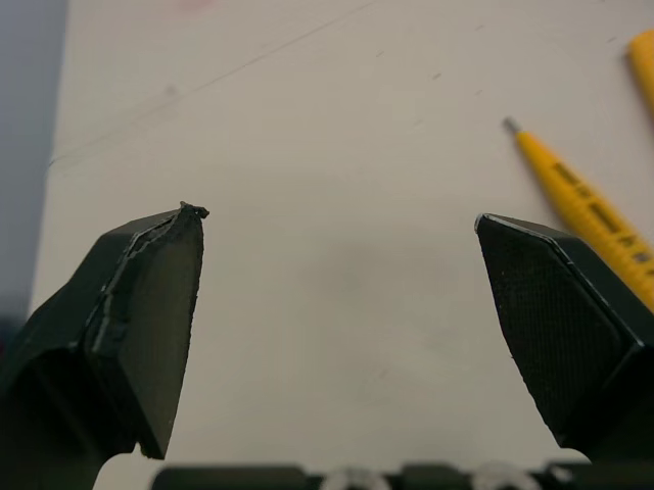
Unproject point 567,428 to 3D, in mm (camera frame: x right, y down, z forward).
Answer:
(41, 31, 67)

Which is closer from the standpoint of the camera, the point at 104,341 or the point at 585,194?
the point at 104,341

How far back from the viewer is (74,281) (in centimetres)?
6.1

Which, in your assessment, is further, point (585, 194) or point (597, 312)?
point (585, 194)

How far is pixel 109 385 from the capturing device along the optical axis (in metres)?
0.06

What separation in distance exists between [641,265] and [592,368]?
13.3cm

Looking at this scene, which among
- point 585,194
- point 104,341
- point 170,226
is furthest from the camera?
point 585,194

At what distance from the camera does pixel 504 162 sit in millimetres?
220

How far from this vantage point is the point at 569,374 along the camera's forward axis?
0.07 m

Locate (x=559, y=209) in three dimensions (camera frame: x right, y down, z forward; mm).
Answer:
(113, -17, 193)

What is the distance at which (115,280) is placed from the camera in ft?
0.20

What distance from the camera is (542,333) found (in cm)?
7.3

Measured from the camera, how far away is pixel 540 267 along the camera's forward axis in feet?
0.24

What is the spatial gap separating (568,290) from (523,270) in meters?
0.01

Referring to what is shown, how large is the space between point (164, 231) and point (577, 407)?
0.255 feet

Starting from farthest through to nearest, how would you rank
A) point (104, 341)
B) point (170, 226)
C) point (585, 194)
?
point (585, 194) > point (170, 226) > point (104, 341)

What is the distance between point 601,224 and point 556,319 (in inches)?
5.44

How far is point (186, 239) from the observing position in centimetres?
8.5

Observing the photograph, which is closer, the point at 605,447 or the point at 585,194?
the point at 605,447

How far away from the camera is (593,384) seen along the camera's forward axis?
0.202ft

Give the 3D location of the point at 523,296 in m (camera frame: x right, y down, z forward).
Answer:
(0.039, 0.010, 0.080)
